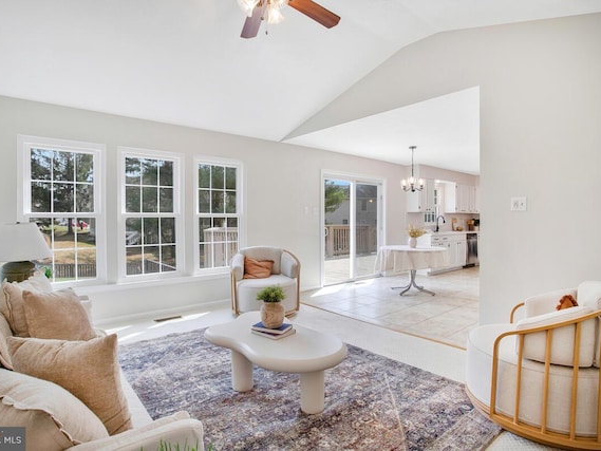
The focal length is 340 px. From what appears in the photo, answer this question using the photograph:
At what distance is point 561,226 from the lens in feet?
9.10

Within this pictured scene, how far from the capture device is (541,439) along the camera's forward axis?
191 centimetres

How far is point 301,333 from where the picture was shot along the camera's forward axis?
98.2 inches

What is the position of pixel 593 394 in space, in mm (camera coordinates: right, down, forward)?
(1552, 898, 1869)

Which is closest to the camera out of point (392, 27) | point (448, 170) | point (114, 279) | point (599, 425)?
point (599, 425)

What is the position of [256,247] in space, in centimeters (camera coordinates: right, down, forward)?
(-62, 31, 472)

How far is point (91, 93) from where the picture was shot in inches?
137

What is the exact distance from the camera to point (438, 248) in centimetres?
562

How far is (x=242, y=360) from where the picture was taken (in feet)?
7.98

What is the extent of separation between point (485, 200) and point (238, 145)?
332cm

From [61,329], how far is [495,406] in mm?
2482

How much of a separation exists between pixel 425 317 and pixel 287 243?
7.60ft

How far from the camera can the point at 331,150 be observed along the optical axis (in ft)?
20.1

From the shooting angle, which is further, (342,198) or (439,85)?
(342,198)

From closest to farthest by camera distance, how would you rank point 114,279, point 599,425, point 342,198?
point 599,425
point 114,279
point 342,198

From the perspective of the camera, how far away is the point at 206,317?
423 cm

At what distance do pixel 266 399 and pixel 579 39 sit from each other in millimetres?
3539

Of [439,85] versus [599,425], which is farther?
[439,85]

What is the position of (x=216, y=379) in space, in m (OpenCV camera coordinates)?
(-0.65, 1.19, 2.63)

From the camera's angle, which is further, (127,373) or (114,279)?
(114,279)

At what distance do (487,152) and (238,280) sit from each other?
301 centimetres

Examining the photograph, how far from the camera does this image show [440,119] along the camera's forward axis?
4222 mm

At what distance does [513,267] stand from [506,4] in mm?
2098
